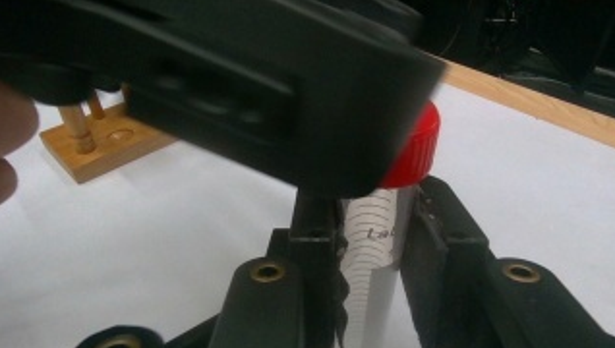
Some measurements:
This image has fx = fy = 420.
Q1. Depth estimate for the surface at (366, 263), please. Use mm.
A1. 105 mm

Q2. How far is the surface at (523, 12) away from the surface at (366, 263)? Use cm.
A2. 206.3 cm

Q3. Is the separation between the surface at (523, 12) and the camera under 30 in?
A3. No

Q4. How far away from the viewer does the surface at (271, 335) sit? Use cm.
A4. 6.7 cm

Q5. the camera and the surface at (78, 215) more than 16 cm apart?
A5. Yes

